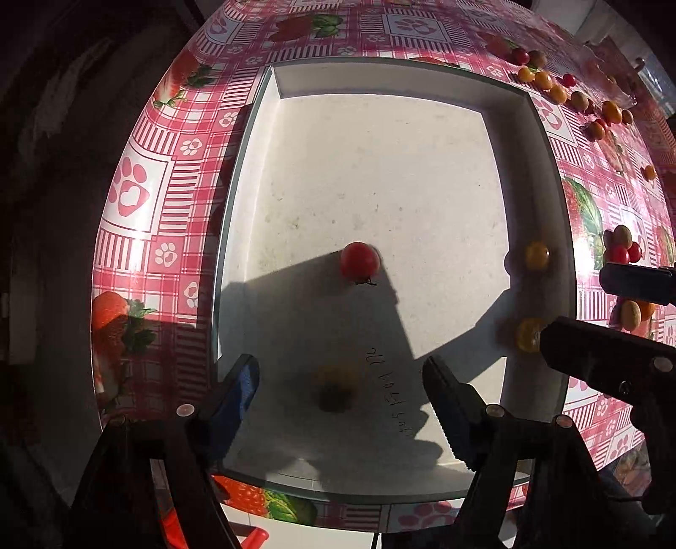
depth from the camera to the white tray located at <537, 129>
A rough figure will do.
13 centimeters
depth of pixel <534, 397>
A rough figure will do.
14 centimeters
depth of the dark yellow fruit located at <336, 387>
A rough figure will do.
15 centimeters
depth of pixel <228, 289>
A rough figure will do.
14 centimeters
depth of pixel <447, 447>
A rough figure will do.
14 centimeters
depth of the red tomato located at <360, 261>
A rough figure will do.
14 centimeters
